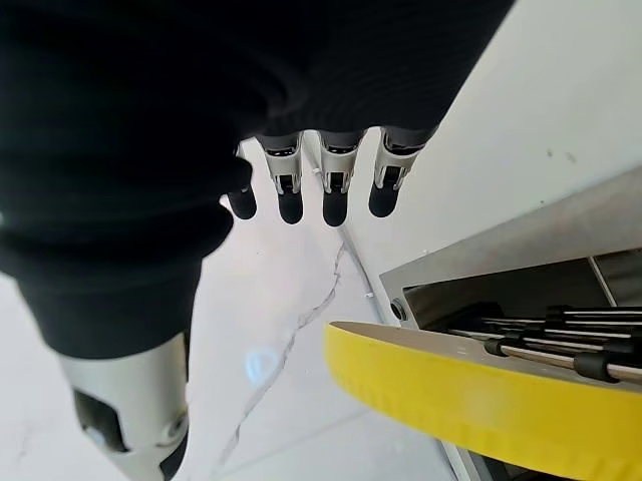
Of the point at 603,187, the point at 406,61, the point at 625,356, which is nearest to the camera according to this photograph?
the point at 406,61

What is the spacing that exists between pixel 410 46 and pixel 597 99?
0.344 ft

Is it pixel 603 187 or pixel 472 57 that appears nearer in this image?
pixel 472 57

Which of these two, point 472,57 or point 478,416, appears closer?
point 472,57

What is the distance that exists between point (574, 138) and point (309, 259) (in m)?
0.416

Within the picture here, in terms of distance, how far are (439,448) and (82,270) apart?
0.604 m

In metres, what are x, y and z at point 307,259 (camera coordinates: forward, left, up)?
(0.530, -0.001, -0.003)

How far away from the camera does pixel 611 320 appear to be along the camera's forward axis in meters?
0.130

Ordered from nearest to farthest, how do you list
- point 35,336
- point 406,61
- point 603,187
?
point 406,61 < point 603,187 < point 35,336

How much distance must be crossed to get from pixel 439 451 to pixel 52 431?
592mm

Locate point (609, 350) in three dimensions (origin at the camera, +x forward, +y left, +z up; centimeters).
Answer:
(10.4, -10.0, -3.1)

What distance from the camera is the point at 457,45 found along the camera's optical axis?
6.8 centimetres

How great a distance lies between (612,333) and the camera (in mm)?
118

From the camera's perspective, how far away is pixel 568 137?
133 mm

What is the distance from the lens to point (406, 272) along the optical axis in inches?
14.14

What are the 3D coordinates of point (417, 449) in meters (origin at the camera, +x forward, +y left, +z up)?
(0.511, -0.179, -0.310)

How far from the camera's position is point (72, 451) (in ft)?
1.503

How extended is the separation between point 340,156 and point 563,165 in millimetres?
99

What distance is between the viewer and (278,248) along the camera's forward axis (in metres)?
0.531

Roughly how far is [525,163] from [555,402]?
11.6cm

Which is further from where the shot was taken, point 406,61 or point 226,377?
point 226,377

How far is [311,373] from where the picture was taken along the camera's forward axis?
517 mm

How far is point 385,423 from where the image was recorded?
0.512 meters
